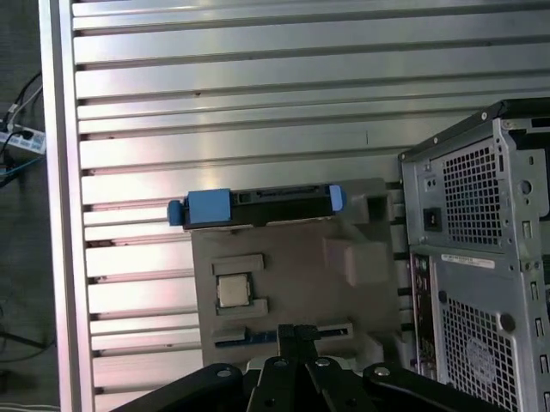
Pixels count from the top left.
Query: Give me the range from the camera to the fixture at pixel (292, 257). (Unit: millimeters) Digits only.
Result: 370
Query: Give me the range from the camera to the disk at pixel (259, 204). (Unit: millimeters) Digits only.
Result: 224
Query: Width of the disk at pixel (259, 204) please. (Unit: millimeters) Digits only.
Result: 24
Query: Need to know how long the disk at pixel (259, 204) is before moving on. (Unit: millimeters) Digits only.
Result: 111
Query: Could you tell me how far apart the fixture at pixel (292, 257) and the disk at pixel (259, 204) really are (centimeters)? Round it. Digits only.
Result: 16
